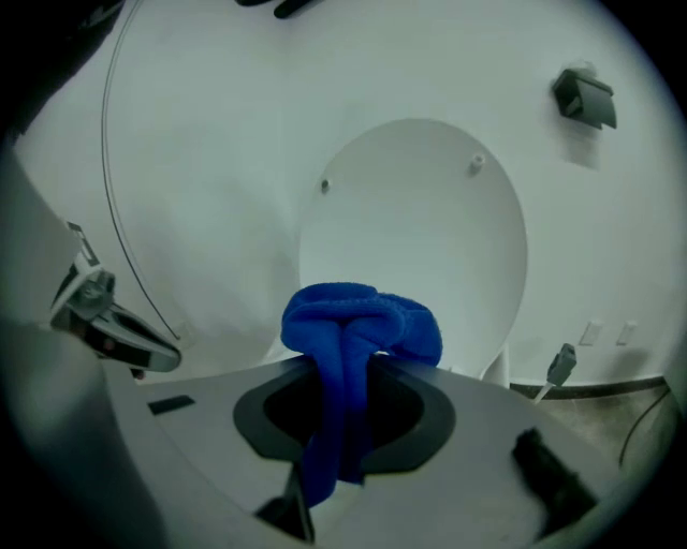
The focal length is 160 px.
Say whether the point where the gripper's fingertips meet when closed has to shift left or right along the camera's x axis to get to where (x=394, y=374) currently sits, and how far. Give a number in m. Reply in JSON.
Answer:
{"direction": "right", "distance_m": 0.031}

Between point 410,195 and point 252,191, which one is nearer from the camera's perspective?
point 410,195

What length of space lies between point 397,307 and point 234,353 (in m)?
0.73

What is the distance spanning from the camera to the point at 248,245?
584 millimetres

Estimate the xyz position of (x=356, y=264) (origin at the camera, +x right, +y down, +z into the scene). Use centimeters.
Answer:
(1.9, -1.5, 27.6)

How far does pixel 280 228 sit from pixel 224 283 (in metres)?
0.34

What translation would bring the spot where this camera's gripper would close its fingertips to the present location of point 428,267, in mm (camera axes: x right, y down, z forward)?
(125, -61, 109)

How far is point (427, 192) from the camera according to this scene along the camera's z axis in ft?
0.66

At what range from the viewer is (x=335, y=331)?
9.4 centimetres

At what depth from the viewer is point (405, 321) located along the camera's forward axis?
0.09 meters

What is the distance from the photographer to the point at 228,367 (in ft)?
1.70

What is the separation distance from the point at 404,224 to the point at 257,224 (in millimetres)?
599

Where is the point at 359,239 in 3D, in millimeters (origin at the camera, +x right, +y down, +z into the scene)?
(23, -56, 269)

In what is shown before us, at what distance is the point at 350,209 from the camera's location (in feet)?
0.88

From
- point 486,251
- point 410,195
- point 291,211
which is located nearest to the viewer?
point 486,251

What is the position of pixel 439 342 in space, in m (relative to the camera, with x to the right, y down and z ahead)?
(0.065, 0.048, 0.098)

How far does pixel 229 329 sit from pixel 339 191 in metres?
0.63

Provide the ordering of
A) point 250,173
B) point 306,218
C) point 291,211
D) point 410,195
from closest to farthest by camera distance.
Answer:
point 410,195 → point 306,218 → point 250,173 → point 291,211

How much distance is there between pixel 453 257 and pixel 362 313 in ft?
0.57

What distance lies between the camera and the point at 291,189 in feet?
2.25

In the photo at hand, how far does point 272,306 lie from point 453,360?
70.6cm

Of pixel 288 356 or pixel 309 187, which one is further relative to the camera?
pixel 309 187

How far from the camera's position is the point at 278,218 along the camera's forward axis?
26.99 inches

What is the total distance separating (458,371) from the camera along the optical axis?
189 millimetres

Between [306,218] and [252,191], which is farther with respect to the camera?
[252,191]

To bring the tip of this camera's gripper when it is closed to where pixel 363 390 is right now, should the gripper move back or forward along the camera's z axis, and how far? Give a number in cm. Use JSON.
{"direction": "back", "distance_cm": 2.3}

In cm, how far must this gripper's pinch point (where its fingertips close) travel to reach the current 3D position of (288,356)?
23.3
